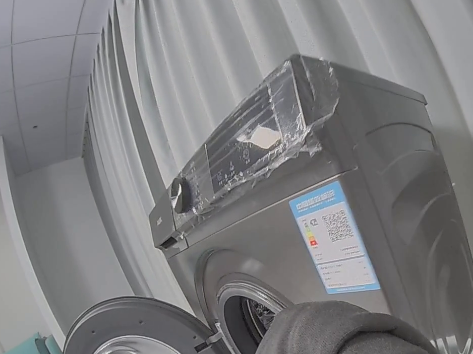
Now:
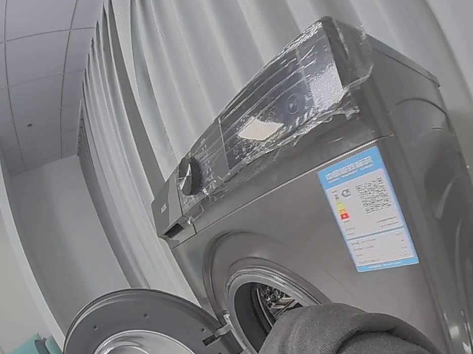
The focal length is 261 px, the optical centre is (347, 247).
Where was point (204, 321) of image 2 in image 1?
[196, 328]
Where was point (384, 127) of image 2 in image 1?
[348, 162]
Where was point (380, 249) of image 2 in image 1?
[346, 274]
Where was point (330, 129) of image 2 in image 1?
[297, 164]
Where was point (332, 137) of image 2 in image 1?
[300, 171]
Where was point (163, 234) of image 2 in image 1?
[159, 245]
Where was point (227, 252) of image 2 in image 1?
[216, 266]
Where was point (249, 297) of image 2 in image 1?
[239, 307]
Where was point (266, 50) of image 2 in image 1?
[265, 63]
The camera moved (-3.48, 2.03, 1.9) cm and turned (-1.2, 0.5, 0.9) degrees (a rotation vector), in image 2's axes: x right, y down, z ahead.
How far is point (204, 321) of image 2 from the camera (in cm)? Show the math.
In image 1: (196, 328)
Lens distortion: too large to triangulate
Depth by eye ≈ 51.7 cm
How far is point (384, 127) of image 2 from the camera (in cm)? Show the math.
In image 1: (348, 162)
Lens distortion: too large to triangulate
Depth by eye ≈ 21.2 cm
